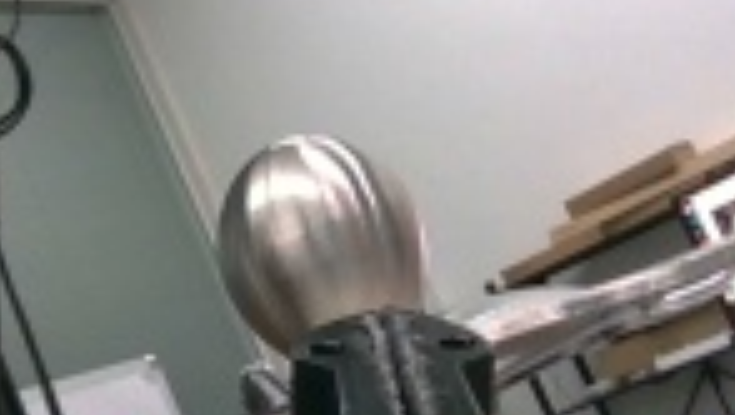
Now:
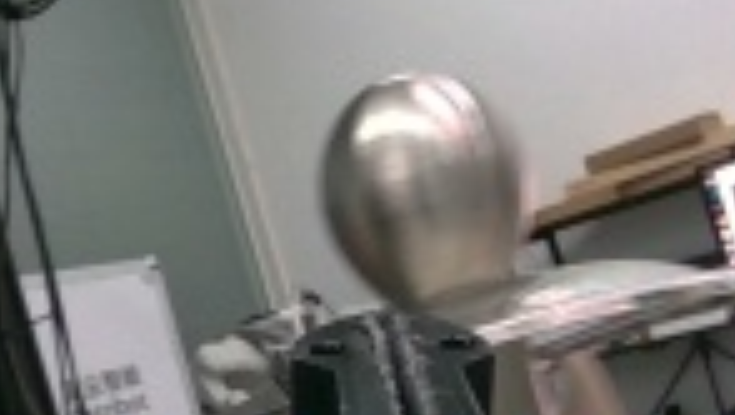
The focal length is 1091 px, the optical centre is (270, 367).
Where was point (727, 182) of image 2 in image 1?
[705, 207]
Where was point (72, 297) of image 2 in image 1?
[72, 405]
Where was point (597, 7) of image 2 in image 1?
[555, 56]
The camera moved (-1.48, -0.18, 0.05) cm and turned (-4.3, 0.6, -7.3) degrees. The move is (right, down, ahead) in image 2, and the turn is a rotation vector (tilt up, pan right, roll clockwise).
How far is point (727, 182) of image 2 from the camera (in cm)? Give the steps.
Same point in image 1: (705, 207)
Lens distortion: small
Without the rotation = (705, 207) rotated by (4.3, -0.6, 7.3) degrees = (719, 180)
Disparity in x = 719 - 727 = -8 px, too small to triangulate
Estimated depth ≈ 160.2 cm
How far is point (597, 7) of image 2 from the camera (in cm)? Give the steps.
Same point in image 1: (555, 56)
Lens distortion: small
Without the rotation = (555, 56) rotated by (4.3, -0.6, 7.3) degrees = (593, 6)
Disparity in x = 593 - 597 = -4 px, too small to triangulate
Estimated depth ≈ 288.0 cm
